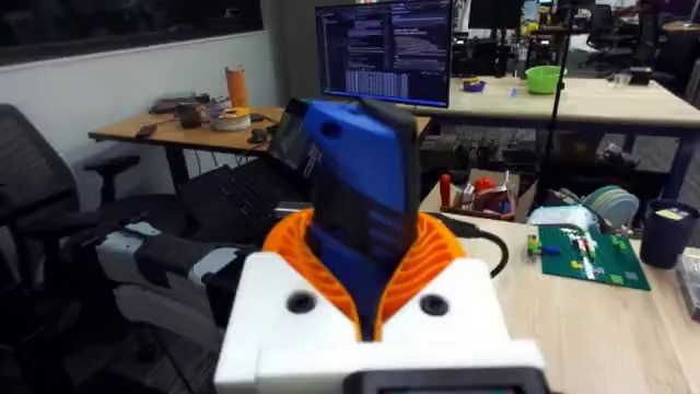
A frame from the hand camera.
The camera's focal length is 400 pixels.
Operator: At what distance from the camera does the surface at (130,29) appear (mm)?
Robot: 2255 millimeters
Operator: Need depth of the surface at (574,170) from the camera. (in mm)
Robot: 2077 millimeters
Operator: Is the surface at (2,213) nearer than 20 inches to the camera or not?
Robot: nope
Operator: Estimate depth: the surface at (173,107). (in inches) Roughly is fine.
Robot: 88 inches
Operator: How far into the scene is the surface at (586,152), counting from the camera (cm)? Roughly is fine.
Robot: 227 centimeters
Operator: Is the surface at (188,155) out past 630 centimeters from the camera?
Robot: nope
